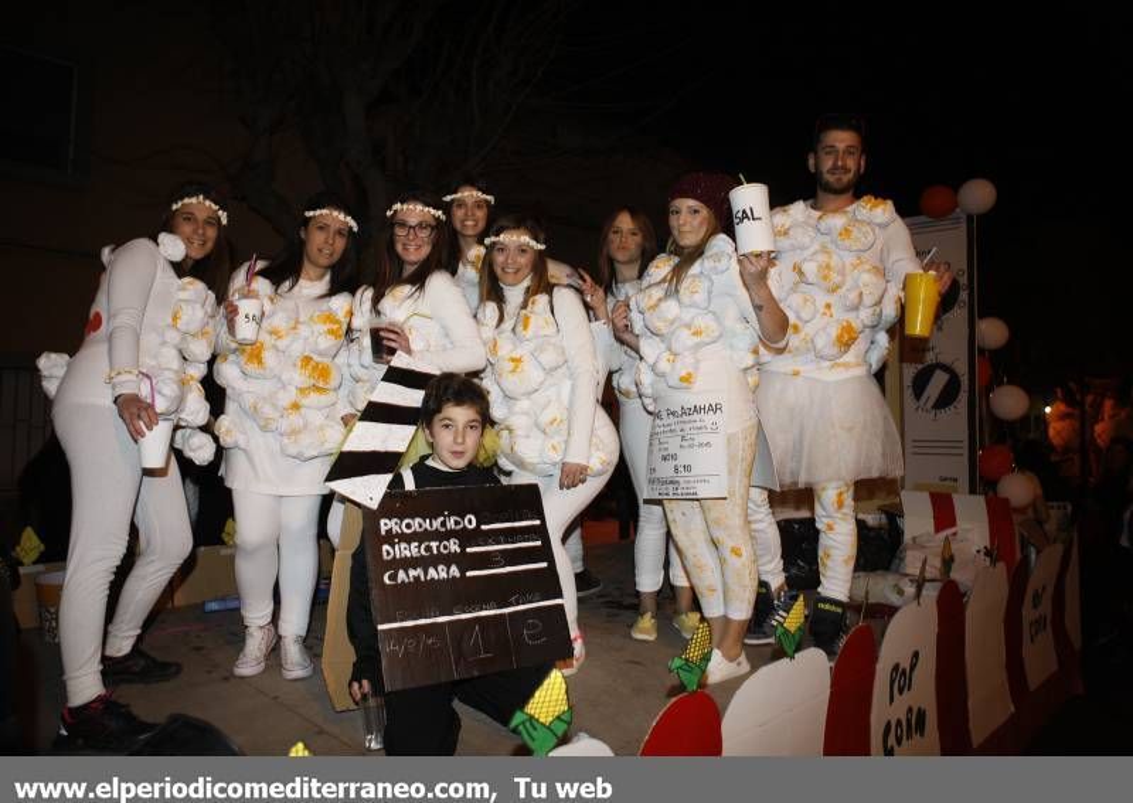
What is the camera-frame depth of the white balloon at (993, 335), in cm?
660.9
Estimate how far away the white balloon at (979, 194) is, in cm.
605.5
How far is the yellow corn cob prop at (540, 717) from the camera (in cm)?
144.2
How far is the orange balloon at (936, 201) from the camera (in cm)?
621.9
